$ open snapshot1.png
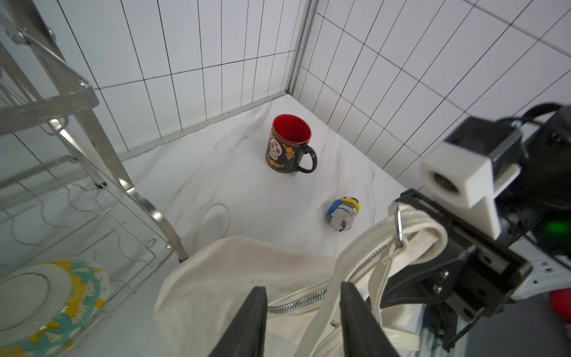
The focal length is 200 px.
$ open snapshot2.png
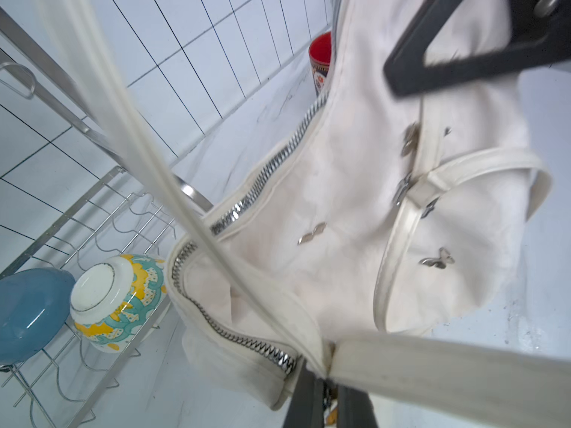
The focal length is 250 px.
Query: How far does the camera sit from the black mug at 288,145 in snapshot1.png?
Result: 0.466 meters
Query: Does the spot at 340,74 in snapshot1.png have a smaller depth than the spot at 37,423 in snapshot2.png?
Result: No
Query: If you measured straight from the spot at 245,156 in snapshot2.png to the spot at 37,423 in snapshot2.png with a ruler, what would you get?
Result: 0.437 meters
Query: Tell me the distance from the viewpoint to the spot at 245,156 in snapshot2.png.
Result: 0.489 meters
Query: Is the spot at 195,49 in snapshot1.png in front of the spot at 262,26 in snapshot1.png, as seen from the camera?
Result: Yes
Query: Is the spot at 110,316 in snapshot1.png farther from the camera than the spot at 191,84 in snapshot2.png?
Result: No
